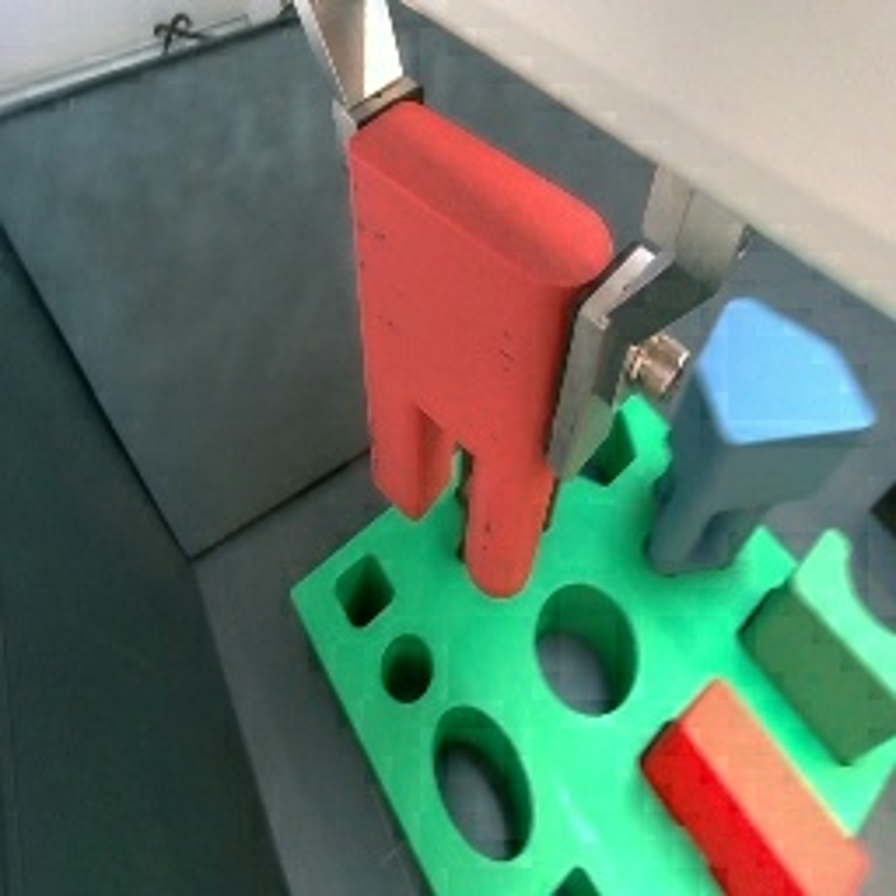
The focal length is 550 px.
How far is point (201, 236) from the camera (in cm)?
33.2
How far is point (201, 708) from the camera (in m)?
0.285
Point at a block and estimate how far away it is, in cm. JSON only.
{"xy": [761, 827], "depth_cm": 19.6}
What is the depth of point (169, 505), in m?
0.341
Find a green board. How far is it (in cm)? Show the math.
Position in the image: (421, 663)
Edges: (382, 787), (754, 607)
Apparent size = √((754 − 382)² + (787 − 607)²) = 413 px
Physical size ≈ 20.4 cm
Depth = focal length × physical size ÷ apparent size = 550 × 20.4 ÷ 413 = 27.2 cm
